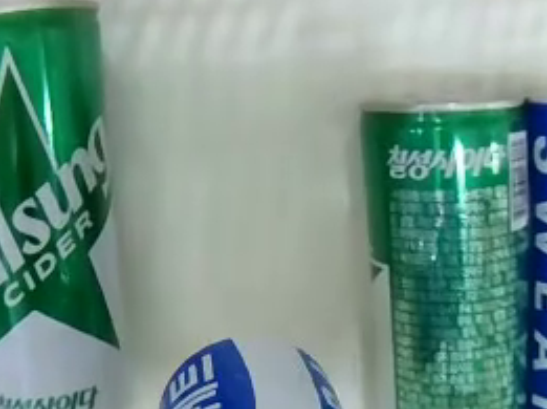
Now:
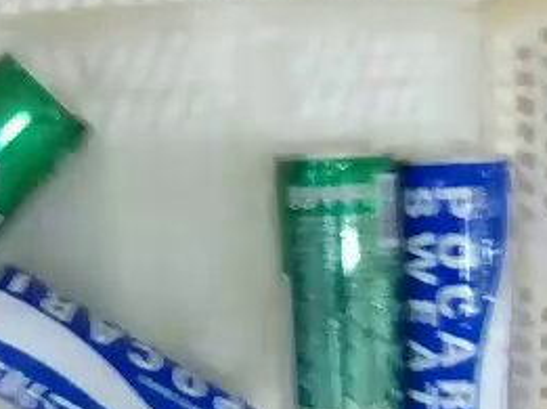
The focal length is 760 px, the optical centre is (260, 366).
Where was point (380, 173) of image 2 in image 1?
[509, 130]
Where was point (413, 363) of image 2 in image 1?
[540, 363]
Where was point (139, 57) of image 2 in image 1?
out of view
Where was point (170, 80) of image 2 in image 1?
out of view
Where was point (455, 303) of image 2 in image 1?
out of view
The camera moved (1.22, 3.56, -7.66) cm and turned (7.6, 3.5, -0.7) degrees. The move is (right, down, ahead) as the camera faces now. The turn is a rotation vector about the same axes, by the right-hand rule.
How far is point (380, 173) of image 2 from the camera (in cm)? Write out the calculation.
Match in image 1: (509, 130)
Lens distortion: too large to triangulate
Depth by eye ≈ 29.6 cm
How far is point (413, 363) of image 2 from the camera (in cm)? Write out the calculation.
Match in image 1: (540, 363)
Lens distortion: too large to triangulate
Depth by eye ≈ 32.8 cm
